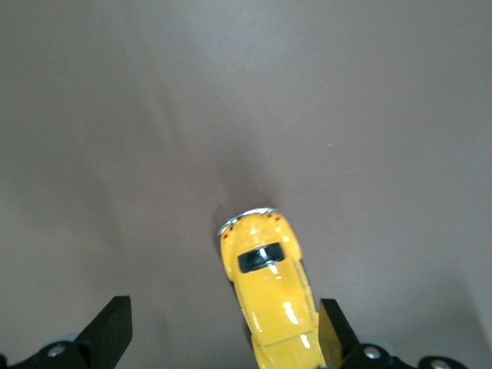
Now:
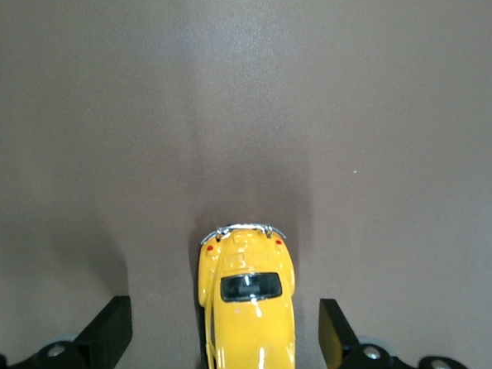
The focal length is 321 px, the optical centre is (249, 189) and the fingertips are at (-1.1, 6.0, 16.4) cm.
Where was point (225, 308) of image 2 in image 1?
[245, 278]
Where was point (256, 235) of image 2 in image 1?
[260, 217]
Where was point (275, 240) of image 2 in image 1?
[275, 217]
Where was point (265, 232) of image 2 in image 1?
[266, 213]
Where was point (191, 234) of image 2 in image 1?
[211, 231]
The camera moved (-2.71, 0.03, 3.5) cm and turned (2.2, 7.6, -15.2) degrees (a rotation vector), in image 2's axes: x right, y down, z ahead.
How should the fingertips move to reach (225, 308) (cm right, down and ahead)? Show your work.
Same point in image 1: (245, 278)
Lens distortion: small
Without the rotation = (245, 278) rotated by (-2.2, -7.6, 15.2) degrees = (177, 283)
Parallax in x = 177 - 225 = -48 px
Pixels from centre = 177 - 249 = -72 px
Depth = (focal length * move right - pixels from centre * move ahead) / parallax = (321 * (-2.71) - (-72) * 3.5) / (-48) = (-869.91 - (-252)) / (-48) = -617.91 / (-48) = 12.9 cm
Right of the camera = (x - centre x) * depth / focal length = (225 - 249) * 12.9 / 321 = -1.0 cm
Down from the camera = (y - centre y) * depth / focal length = (308 - 189) * 12.9 / 321 = 4.8 cm
From the fingertips = (right, down, depth) - fingertips = (-1.0, 4.8, 12.9) - (-1.1, 6.0, 16.4) = (0.1, -1.2, -3.5) cm
Is that point where the fingertips would close? maybe
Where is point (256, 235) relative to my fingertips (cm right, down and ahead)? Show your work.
Same point in image 1: (260, 217)
Lens distortion: small
Without the rotation = (260, 217) rotated by (-2.2, -7.6, 15.2) degrees = (208, 226)
Parallax in x = 208 - 256 = -48 px
Pixels from centre = 208 - 249 = -41 px
Depth = (focal length * move right - pixels from centre * move ahead) / parallax = (321 * (-2.71) - (-41) * 3.5) / (-48) = (-869.91 - (-143.5)) / (-48) = -726.41 / (-48) = 15.1 cm
Right of the camera = (x - centre x) * depth / focal length = (256 - 249) * 15.1 / 321 = 0.3 cm
Down from the camera = (y - centre y) * depth / focal length = (235 - 189) * 15.1 / 321 = 2.2 cm
From the fingertips = (right, down, depth) - fingertips = (0.3, 2.2, 15.1) - (-1.1, 6.0, 16.4) = (1.4, -3.8, -1.3) cm
Is that point where the fingertips would close? no
